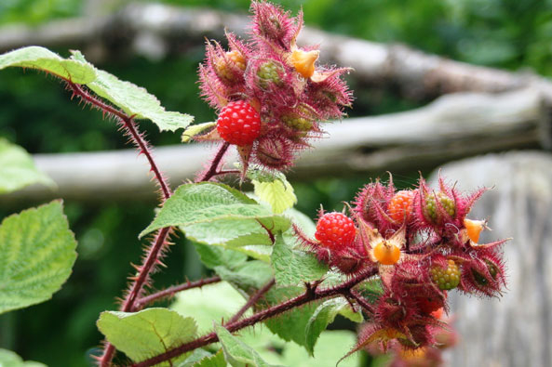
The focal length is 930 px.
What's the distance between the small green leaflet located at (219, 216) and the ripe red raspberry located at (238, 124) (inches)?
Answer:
1.2 in
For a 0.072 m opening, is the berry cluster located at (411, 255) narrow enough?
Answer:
yes
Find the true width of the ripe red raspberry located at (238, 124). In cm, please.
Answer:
1.2 cm
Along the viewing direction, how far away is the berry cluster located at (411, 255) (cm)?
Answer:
25.4 cm
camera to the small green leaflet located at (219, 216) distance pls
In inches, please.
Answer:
9.3 in
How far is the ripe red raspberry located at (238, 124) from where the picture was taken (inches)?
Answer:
10.0 in
